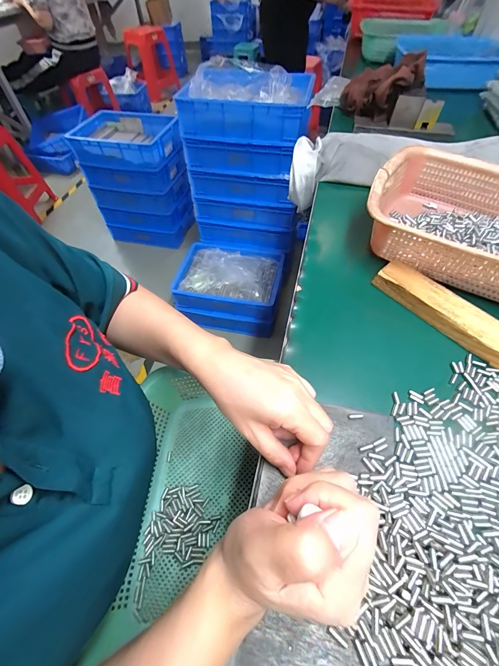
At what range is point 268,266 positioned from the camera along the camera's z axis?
1220mm

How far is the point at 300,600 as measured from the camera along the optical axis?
0.134m

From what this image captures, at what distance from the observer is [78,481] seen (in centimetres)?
18.9

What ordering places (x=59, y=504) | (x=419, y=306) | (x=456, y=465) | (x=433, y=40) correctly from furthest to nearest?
1. (x=433, y=40)
2. (x=419, y=306)
3. (x=456, y=465)
4. (x=59, y=504)

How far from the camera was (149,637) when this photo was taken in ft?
0.564

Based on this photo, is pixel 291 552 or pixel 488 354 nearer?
pixel 291 552

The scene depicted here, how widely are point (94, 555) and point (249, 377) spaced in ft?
0.503

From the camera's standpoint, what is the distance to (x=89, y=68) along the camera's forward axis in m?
2.019

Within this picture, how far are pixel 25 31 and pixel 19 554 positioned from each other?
2.833 m

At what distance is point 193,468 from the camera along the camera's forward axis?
392 millimetres

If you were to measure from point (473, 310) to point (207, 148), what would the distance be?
37.52 inches

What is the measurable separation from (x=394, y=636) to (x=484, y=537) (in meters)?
0.101

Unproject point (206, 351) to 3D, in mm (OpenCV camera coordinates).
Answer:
(-38, 16, 265)

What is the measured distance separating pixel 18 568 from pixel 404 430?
0.973ft

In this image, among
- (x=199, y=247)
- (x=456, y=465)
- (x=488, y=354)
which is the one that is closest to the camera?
(x=456, y=465)

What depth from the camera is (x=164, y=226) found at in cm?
148.2

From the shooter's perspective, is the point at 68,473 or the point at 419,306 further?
the point at 419,306

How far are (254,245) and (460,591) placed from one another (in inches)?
46.30

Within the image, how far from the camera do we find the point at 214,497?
14.63 inches

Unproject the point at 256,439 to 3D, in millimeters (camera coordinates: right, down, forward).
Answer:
(6, 87, 244)

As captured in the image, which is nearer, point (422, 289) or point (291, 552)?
point (291, 552)

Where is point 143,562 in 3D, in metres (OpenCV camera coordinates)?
(-0.118, 0.256, 0.332)

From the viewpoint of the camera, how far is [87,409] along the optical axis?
0.216m
